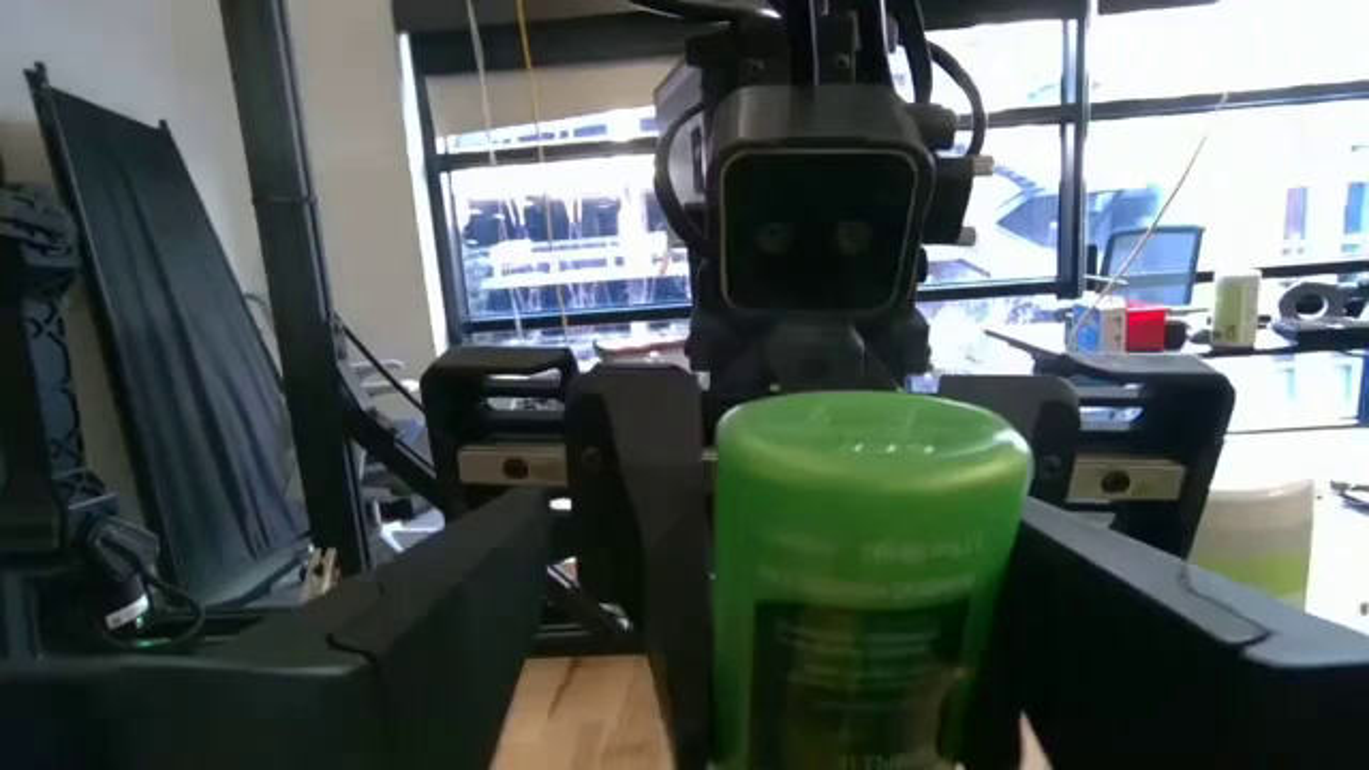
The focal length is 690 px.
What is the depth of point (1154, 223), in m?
3.04
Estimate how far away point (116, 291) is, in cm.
210.8
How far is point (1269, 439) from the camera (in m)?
3.24
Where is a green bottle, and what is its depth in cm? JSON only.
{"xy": [871, 480], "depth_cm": 7.4}
